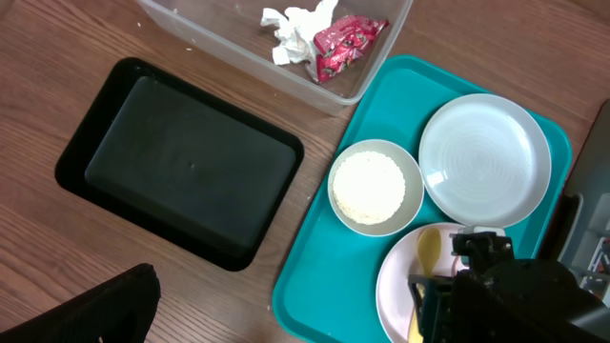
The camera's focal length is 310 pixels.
For the gripper to line itself up with the black tray @ (x=174, y=160), does it need to move left or right?
[1] right
[2] left
Answer: 2
In terms of the image's left and right, which way does the black tray @ (x=174, y=160) go to reach the bowl @ (x=384, y=229)?
[1] left
[2] right
Answer: 2
is the black tray @ (x=174, y=160) down or up from the bowl @ (x=384, y=229) in the photo? choose one
[1] up
[2] down
Answer: 1
